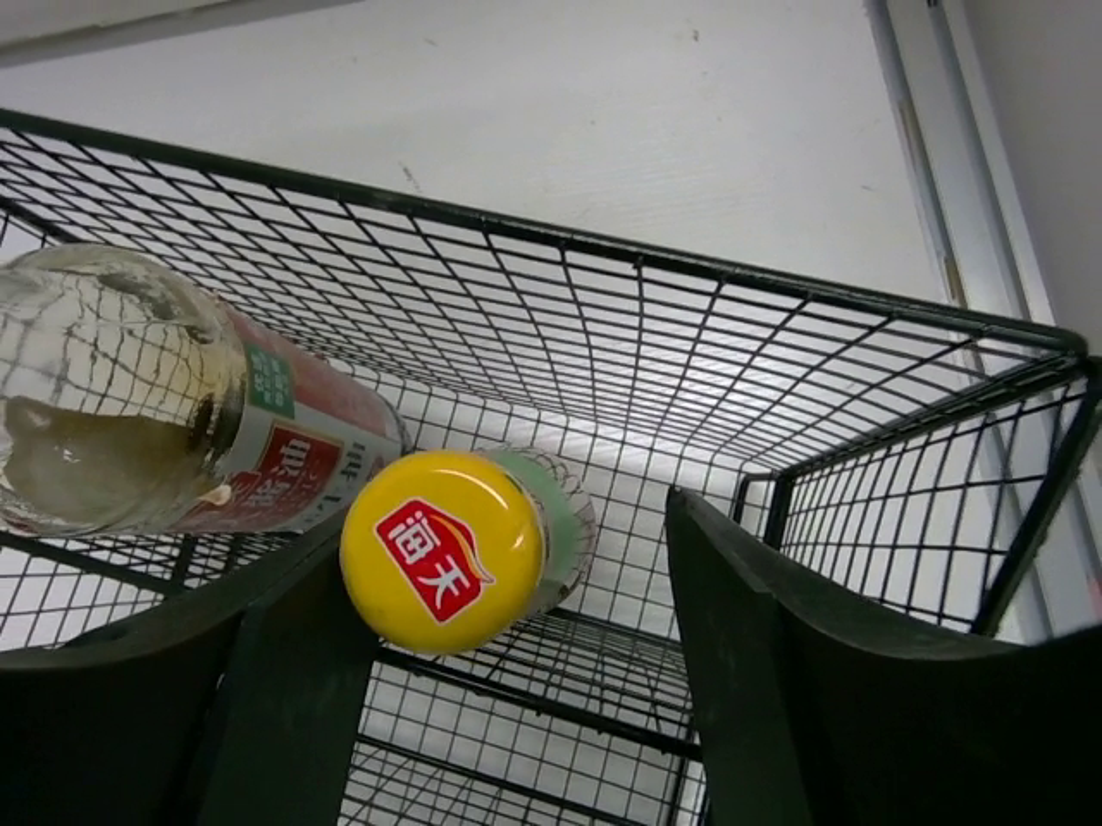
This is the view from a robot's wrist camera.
Edge to edge, the yellow cap at pixel x=441, y=541 spans 3.2 centimetres.
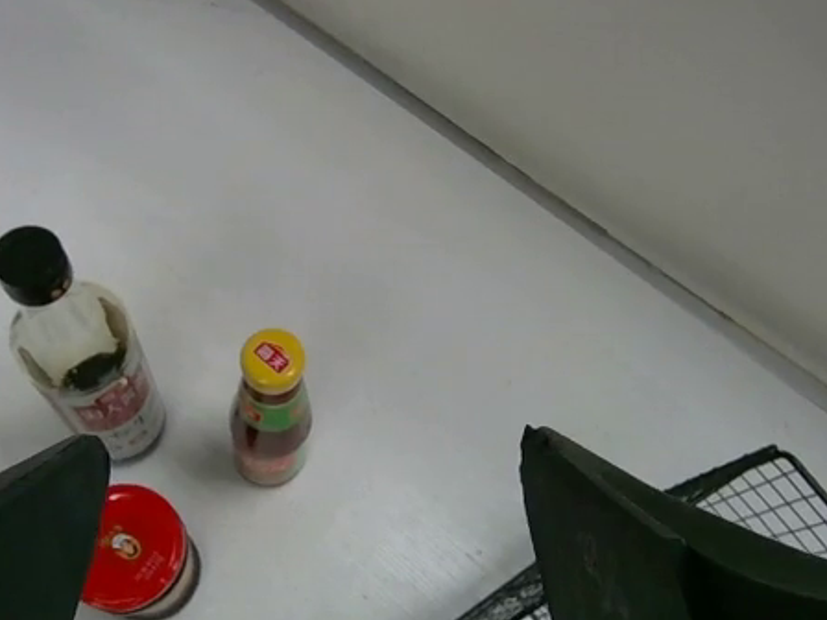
Edge to edge, the black cap at pixel x=28, y=259 spans 2.9 centimetres.
